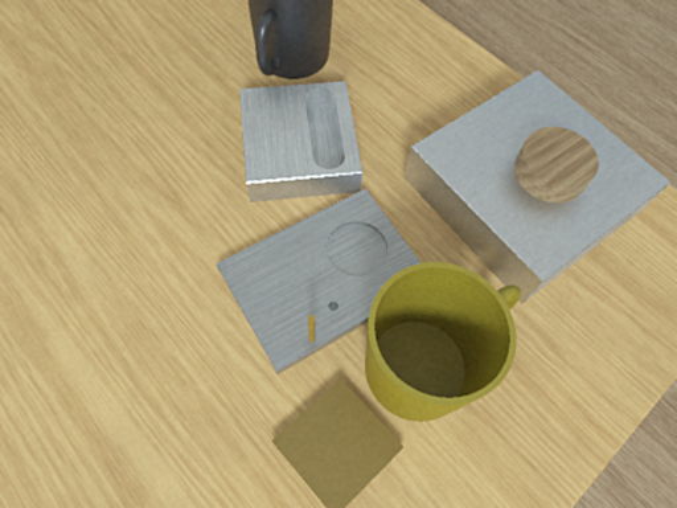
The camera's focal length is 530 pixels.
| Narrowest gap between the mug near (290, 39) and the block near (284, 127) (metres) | 0.013 |
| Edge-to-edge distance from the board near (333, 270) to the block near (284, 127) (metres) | 0.004 |
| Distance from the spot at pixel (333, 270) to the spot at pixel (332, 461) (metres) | 0.131 |
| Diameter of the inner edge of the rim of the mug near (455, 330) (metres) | 0.076 |
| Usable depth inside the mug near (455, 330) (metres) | 0.082 |
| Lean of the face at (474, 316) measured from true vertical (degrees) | 3 |
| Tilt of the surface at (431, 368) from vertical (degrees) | 90 |
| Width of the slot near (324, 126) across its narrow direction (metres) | 0.025 |
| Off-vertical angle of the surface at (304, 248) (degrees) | 90 |
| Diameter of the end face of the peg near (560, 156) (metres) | 0.055 |
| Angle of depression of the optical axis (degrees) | 63 |
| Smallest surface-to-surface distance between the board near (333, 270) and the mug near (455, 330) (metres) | 0.009 |
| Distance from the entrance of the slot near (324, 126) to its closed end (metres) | 0.025 |
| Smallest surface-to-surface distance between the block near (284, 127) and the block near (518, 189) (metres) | 0.038 |
